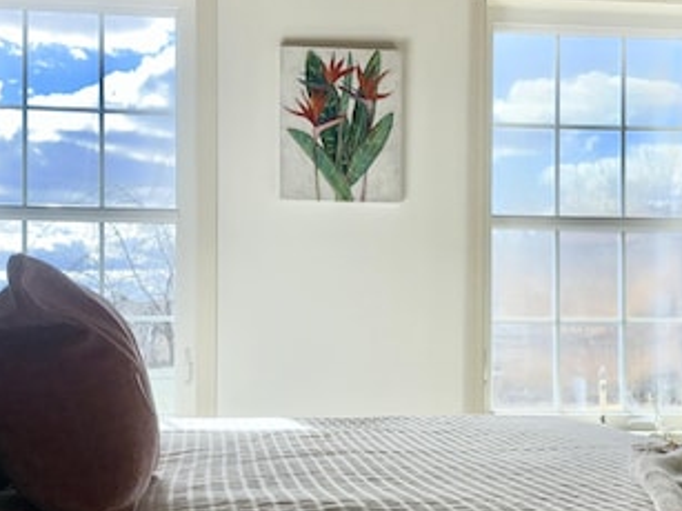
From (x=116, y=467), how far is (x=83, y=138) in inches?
103

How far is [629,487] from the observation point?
4.57 feet

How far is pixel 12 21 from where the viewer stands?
3540mm

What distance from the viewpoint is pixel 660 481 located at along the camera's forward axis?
114cm

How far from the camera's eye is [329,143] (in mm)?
3503

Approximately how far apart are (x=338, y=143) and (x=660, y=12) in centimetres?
146

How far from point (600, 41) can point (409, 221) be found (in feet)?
3.69

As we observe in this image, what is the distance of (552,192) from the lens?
378 centimetres

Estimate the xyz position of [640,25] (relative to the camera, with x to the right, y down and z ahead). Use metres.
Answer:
(1.22, -0.93, 3.84)

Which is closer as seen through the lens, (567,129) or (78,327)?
(78,327)

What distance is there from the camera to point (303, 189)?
11.5ft

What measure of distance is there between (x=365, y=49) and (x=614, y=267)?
1.34 m

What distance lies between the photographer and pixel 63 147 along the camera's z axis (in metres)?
3.54

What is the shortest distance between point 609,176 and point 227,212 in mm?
1567

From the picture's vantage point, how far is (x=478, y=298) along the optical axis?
358 centimetres

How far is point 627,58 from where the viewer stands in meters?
3.86

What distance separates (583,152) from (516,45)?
1.67 ft

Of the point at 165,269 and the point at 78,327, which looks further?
the point at 165,269

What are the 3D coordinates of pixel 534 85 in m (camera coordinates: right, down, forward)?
(0.78, -0.68, 3.79)

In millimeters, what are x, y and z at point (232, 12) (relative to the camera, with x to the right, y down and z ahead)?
(-404, -899, 3514)

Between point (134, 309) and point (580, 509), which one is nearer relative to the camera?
point (580, 509)
